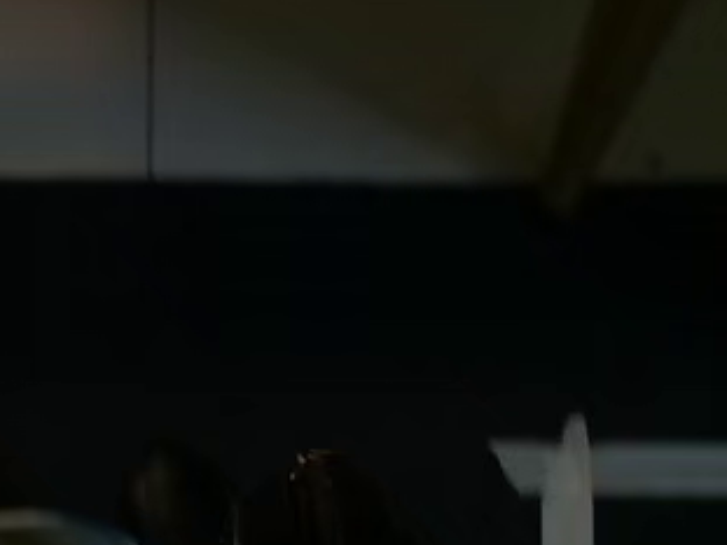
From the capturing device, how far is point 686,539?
675 mm

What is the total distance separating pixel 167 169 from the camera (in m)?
0.680

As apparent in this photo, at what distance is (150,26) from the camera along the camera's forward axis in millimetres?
700

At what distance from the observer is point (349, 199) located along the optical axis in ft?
2.261

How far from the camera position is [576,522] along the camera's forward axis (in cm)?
66.8

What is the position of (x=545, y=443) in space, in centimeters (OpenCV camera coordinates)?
(12.4, 11.9, 67.3)

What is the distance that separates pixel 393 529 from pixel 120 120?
0.637m

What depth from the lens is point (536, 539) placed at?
66.4cm

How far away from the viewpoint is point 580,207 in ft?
2.305

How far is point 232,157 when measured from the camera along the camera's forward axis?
687 millimetres

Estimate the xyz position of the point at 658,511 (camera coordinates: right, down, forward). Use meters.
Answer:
(0.199, 0.165, 0.675)

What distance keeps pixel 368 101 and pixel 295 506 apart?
2.087ft

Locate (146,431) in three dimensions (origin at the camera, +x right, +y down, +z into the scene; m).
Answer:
(-0.153, 0.112, 0.643)

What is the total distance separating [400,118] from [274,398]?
225mm

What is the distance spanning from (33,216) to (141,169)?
8.6 centimetres

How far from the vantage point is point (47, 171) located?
2.189 ft

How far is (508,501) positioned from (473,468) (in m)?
0.033
